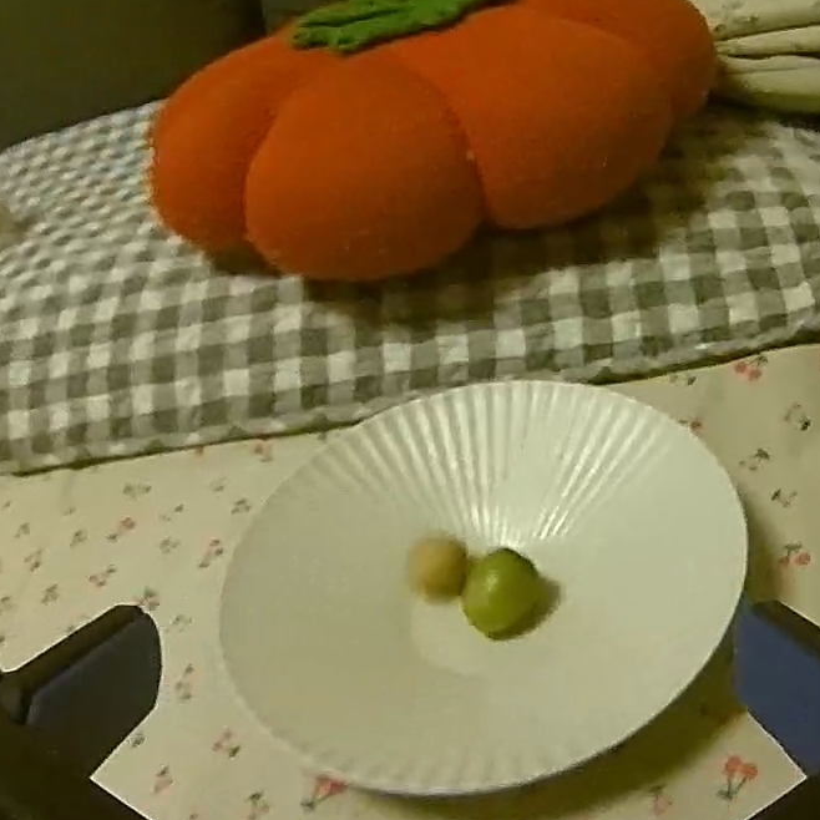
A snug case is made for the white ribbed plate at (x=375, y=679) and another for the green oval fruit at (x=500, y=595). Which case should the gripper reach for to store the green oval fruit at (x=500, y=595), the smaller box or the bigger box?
the smaller box
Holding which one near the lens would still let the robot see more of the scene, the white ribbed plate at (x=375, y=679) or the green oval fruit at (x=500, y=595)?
the green oval fruit
